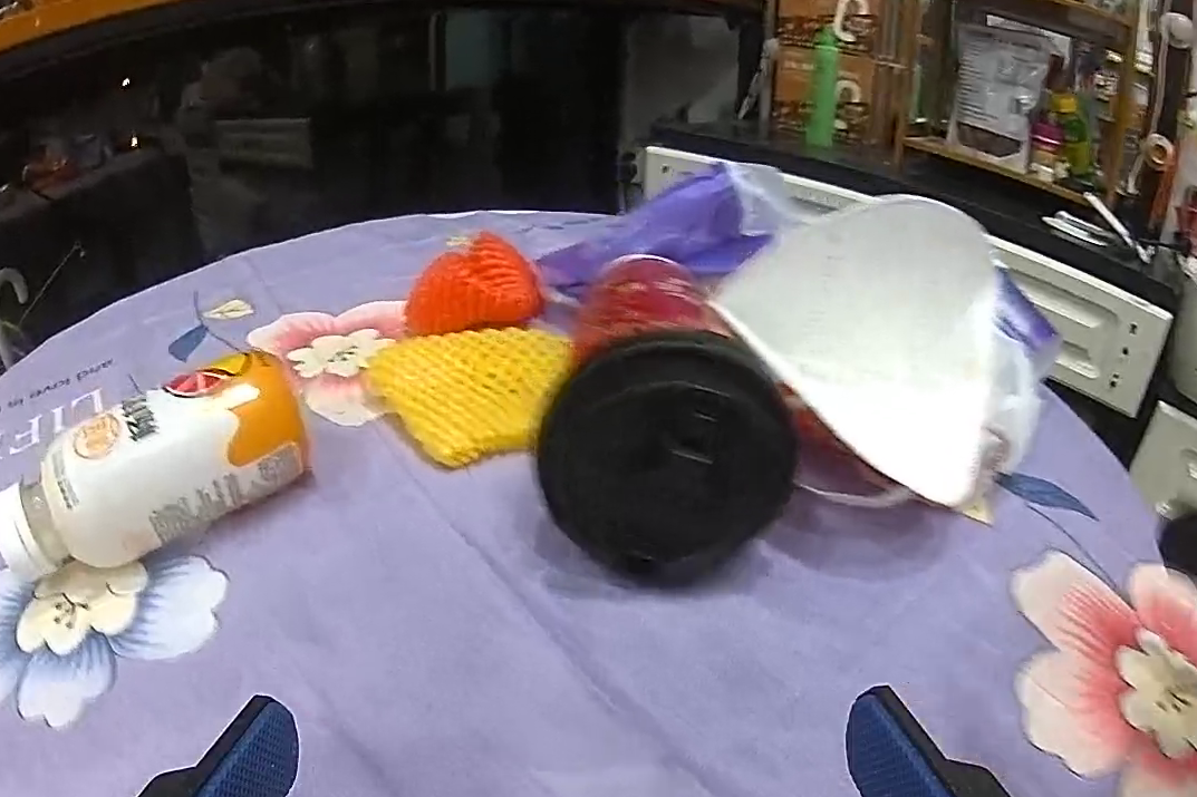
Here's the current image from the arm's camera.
What's the grasp width for the black lid in centimeters? Digits only.
8.2
Estimate the camera's range to the white bottle. I need it in centimeters. Digits only.
22.8
Is the bent white paper plate nearer to the camera than the black lid, or the other way round?
black lid
